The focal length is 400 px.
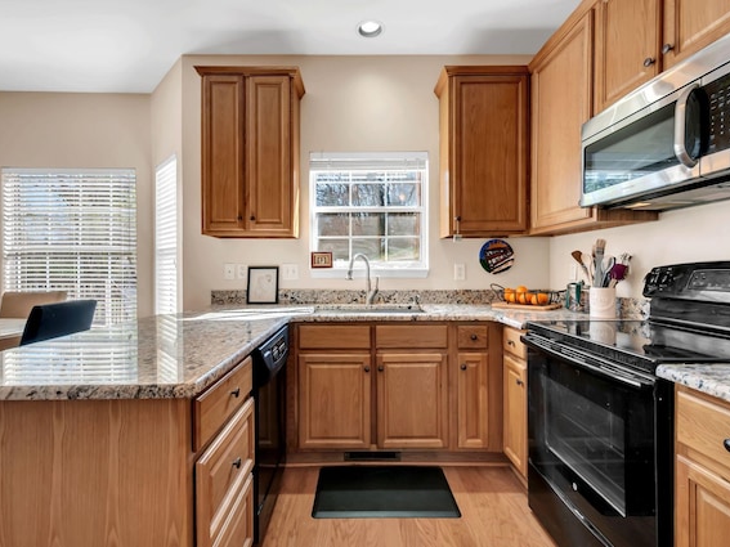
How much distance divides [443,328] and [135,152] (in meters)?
2.93

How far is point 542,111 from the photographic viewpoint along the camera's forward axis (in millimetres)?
2379

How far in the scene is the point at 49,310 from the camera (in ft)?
6.96

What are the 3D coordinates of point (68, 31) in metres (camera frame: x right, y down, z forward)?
(-1.96, -1.60, 2.67)

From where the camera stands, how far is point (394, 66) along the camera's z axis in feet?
9.61

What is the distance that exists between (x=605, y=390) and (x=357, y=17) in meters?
2.47

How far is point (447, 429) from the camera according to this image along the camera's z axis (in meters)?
2.29

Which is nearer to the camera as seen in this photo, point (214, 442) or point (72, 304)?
point (214, 442)

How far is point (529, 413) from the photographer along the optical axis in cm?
186

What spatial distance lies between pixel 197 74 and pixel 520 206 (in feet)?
7.77

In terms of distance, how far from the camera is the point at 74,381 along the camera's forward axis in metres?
0.90

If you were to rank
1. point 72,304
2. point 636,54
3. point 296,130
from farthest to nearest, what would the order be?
point 296,130 → point 72,304 → point 636,54

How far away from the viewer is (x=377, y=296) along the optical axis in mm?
2902

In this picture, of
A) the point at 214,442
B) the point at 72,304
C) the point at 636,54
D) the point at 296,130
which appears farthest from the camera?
the point at 296,130

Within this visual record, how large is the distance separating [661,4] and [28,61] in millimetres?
3938

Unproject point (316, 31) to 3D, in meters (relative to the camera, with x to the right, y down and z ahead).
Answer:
(-0.32, -1.60, 2.66)

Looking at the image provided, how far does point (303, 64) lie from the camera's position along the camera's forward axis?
293 cm

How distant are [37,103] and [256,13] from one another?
2287 millimetres

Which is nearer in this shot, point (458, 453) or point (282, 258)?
point (458, 453)

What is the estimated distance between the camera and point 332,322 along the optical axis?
2295mm

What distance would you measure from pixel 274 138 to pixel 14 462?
213cm

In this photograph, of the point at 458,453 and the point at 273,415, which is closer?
the point at 273,415

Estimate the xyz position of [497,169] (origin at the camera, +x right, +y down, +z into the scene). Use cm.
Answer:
(84, -66, 255)
